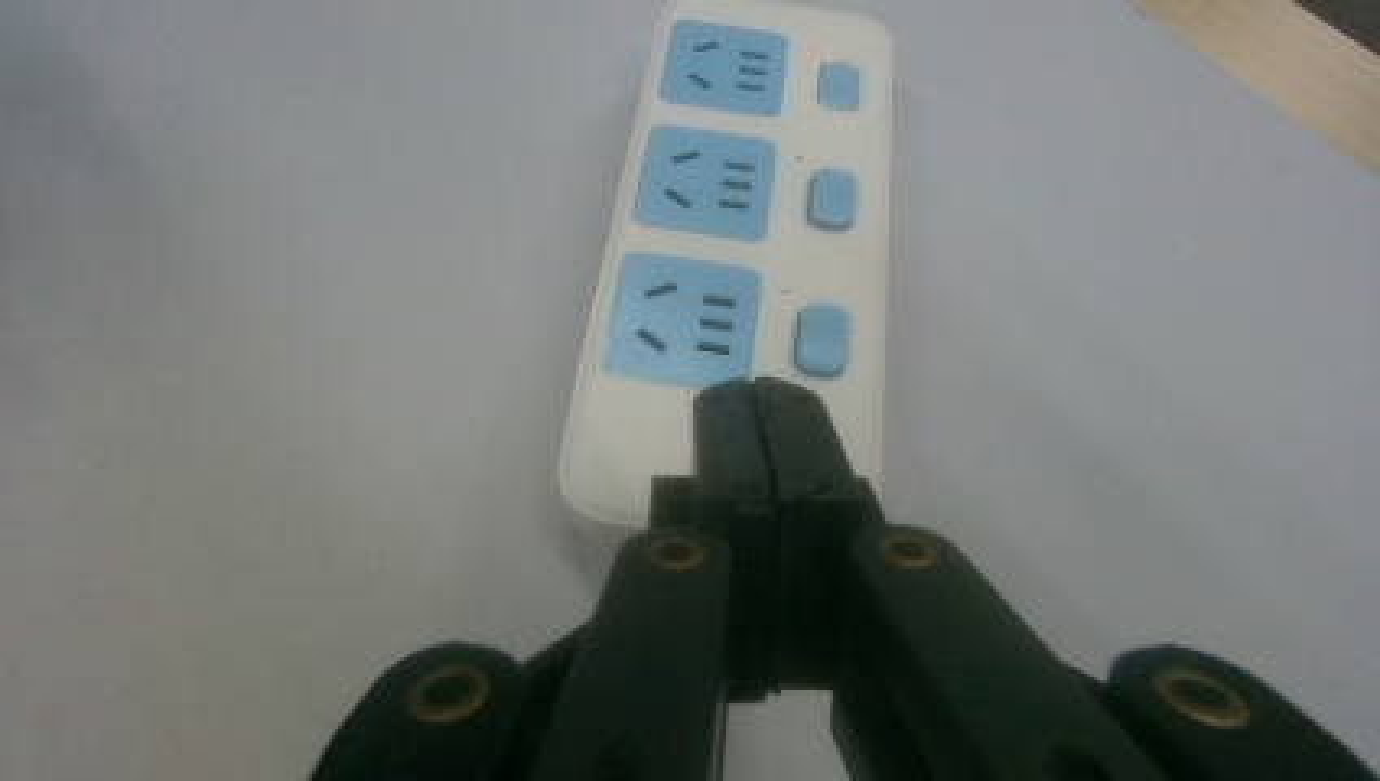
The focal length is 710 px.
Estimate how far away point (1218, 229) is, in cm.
23.1
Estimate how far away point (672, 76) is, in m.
0.201
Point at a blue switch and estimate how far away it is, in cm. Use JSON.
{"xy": [821, 323], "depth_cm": 16.9}
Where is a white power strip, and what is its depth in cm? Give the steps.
Position in the image: (740, 294)
Edge pixels: (604, 267), (887, 277)
Span in pixels = √((887 − 604)² + (277 − 267)²) = 283 px
Real span ≈ 7.1 cm
Distance from the camera = focal length × real span ÷ span in pixels = 710 × 7.1 ÷ 283 = 17.8 cm
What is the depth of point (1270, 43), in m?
0.290
